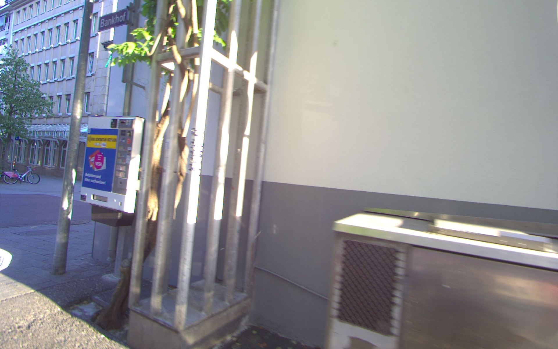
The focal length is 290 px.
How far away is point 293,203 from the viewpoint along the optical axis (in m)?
2.70

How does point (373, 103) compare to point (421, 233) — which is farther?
point (373, 103)

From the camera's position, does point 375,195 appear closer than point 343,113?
Yes

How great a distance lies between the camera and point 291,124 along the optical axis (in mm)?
2770

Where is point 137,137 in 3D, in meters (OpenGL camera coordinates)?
(-1.59, 0.48, -3.19)

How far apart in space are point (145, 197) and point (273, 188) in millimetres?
1600

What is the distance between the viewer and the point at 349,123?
98.1 inches

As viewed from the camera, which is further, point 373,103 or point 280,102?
point 280,102

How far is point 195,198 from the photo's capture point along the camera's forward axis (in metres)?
2.79

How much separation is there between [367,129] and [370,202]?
23.2 inches

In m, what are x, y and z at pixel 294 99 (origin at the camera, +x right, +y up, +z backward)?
(0.14, 0.78, -2.78)

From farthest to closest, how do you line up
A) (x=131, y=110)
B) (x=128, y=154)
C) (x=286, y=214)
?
(x=131, y=110) → (x=128, y=154) → (x=286, y=214)

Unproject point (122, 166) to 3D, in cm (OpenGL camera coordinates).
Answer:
(-174, 17, -317)

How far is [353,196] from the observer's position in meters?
2.43

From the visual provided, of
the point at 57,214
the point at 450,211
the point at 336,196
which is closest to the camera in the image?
the point at 450,211

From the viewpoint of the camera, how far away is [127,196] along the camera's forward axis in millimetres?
3150

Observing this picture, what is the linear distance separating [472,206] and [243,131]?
1865 millimetres

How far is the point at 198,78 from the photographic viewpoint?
203 cm

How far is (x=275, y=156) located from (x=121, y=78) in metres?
2.32

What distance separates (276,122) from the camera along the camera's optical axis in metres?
2.85

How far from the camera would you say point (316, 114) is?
2.65m

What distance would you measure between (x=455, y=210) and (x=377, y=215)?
54 centimetres

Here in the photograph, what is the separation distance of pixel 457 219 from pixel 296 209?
4.22 ft
